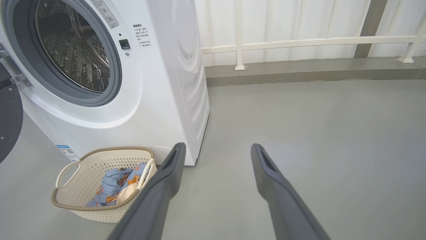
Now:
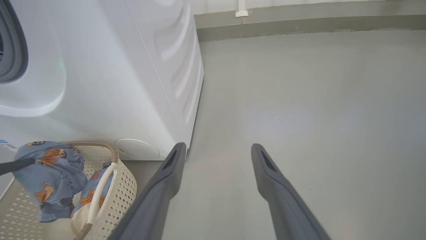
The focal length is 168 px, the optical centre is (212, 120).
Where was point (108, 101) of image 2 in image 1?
[157, 119]
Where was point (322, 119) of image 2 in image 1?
[293, 142]
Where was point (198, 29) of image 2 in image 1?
[207, 78]
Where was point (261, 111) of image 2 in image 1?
[250, 136]
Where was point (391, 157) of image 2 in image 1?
[339, 166]
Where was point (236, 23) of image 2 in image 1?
[235, 74]
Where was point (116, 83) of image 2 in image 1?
[165, 109]
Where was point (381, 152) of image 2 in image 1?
[332, 162]
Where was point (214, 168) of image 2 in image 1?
[215, 172]
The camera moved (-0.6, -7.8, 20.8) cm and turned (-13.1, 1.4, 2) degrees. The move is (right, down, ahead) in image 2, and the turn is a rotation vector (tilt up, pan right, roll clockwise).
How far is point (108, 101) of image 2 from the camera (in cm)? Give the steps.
In image 1: (157, 119)
Lens distortion: small
Corrected for the turn = (157, 119) rotated by (13.1, -1.4, -2) degrees = (150, 82)
Parallax in x = 150 - 108 = 42 px
Pixels from centre = 150 - 212 = -62 px
Depth = (focal length · move right - pixels from centre · move ahead) / parallax = (168 · (-0.6) - (-62) · 20.8) / 42 = (-100.8 - (-1289.6)) / 42 = 1188.8 / 42 = 28.3 cm
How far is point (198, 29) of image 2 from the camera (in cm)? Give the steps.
In image 1: (207, 78)
Lens distortion: small
Corrected for the turn = (207, 78) rotated by (13.1, -1.4, -2) degrees = (200, 34)
Parallax in y = 34 - 29 = 5 px, too small to triangulate
Depth by eye ≈ 87.4 cm
